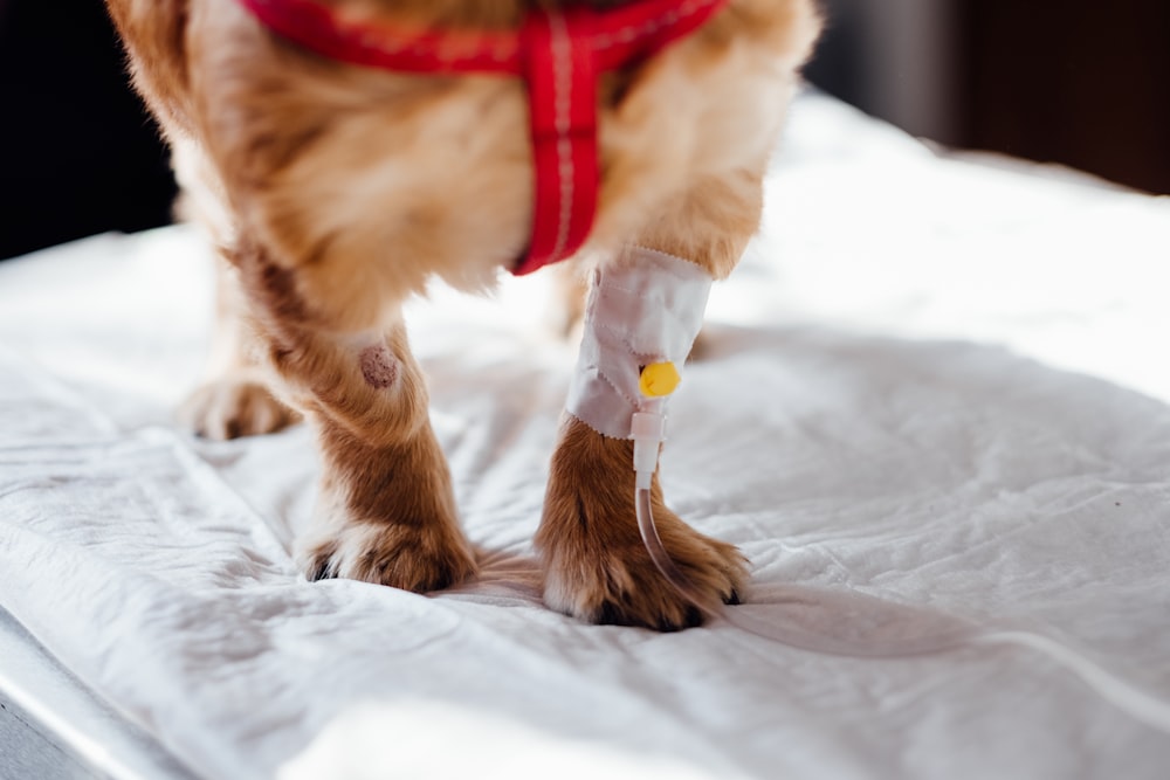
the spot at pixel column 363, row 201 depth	39.4 cm
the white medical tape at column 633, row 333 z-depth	46.4 cm
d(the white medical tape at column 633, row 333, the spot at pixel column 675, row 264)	2.1 cm
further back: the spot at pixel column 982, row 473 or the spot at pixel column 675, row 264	The spot at pixel column 982, row 473
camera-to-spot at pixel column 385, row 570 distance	48.6 cm
